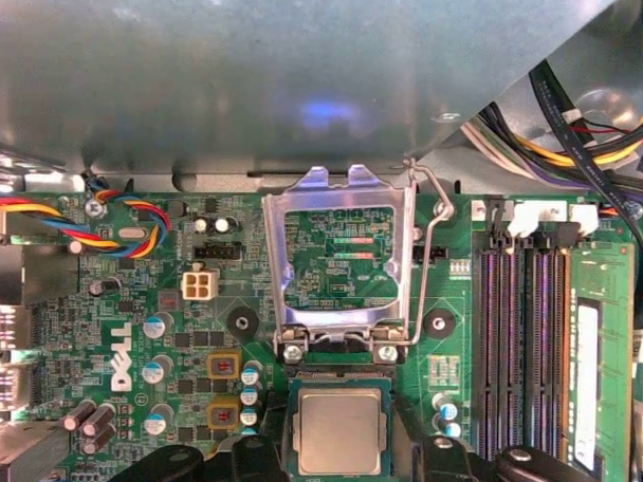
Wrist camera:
**Which has more distance from the camera: the surface at column 90, row 372 or the surface at column 31, row 471? Tell me briefly.**
the surface at column 90, row 372

**What's the z-distance of the green motherboard located at column 170, row 264 from the camera? A rough figure will do. Tell me briefly.**
Around 159 millimeters.

**Find the distance between the surface at column 582, row 110 and the camera. A rough figure will do. Answer in a sentence.**
The depth is 173 millimeters.

**I need to know: is the surface at column 92, row 38 nearer the camera than the surface at column 292, row 393 is? Return a boolean.**
True

